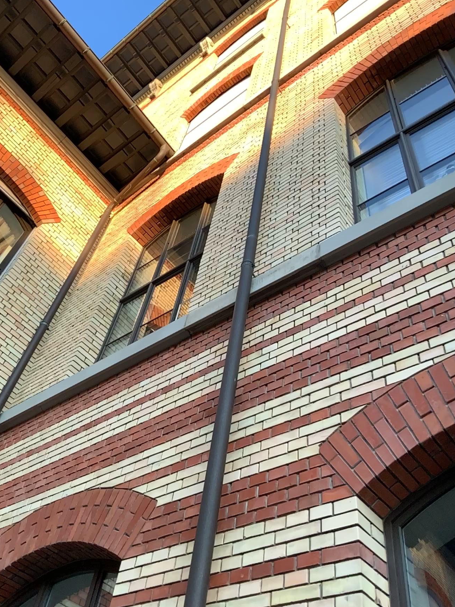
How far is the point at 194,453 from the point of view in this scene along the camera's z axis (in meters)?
3.51

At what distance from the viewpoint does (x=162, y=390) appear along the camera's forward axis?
14.1 ft

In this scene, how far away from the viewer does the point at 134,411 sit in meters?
4.39

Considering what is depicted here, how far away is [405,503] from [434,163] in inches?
127

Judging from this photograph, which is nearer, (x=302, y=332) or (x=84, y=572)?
(x=302, y=332)

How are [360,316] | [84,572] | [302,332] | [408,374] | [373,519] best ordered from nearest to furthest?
[373,519] → [408,374] → [360,316] → [302,332] → [84,572]

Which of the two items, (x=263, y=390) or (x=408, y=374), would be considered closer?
(x=408, y=374)

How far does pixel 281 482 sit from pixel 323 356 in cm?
83

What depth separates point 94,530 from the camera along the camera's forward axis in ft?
12.1

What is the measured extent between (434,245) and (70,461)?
3209 millimetres

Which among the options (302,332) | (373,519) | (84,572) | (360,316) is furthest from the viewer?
(84,572)

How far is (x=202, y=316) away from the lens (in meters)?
4.64

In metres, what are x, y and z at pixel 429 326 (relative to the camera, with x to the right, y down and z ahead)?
(1.07, 0.12, 2.96)

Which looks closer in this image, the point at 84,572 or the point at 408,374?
the point at 408,374

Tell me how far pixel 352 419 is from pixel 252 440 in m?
0.64

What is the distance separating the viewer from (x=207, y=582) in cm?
264

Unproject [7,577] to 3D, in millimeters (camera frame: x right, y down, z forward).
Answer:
(-1609, 2003, 4100)

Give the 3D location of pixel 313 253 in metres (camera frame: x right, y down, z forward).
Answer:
(0.62, -0.36, 4.06)

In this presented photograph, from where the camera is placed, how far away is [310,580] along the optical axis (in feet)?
7.87

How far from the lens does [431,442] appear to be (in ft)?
8.33

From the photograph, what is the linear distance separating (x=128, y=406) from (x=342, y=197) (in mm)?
2476

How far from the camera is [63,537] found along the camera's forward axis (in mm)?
3872

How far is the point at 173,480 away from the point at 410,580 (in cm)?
145
